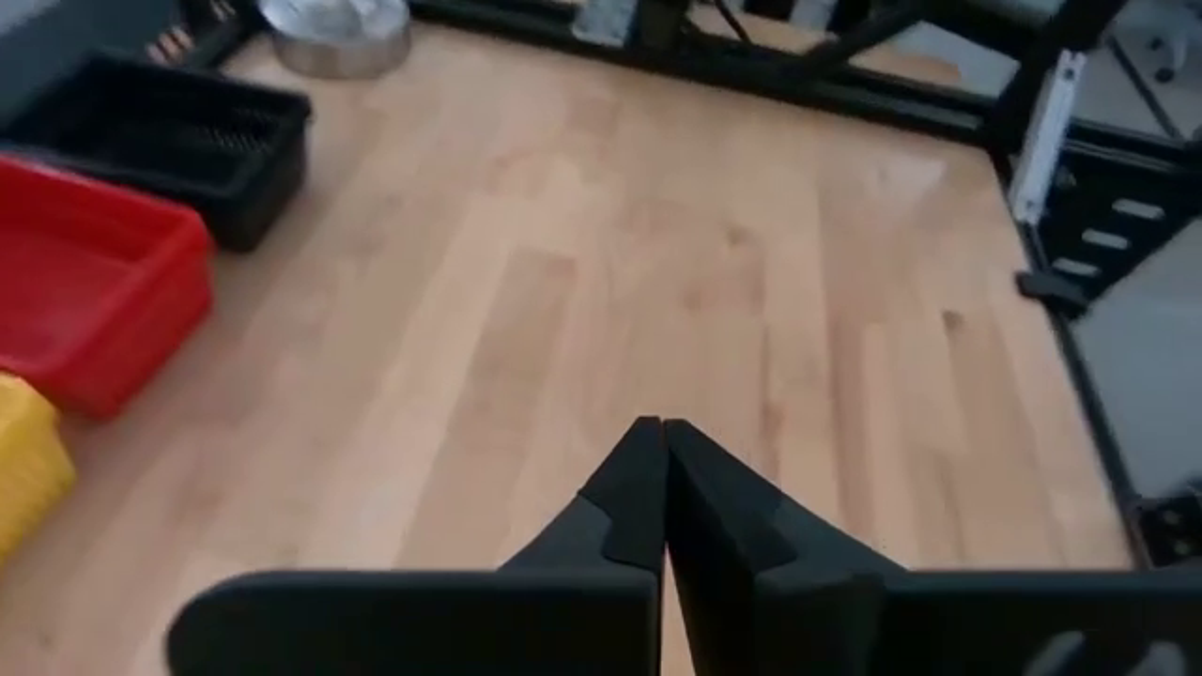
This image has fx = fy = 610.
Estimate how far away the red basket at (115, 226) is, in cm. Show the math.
Actual span ≈ 12.6 cm
Edge pixels: (106, 184), (106, 415)
Span in the image = 415 - 184 = 231 px
Distance = focal length × actual span / span in the image = 610 × 12.6 / 231 = 33.3 cm
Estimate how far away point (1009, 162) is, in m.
0.60
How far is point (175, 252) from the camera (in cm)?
31.9
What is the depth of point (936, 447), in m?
0.39
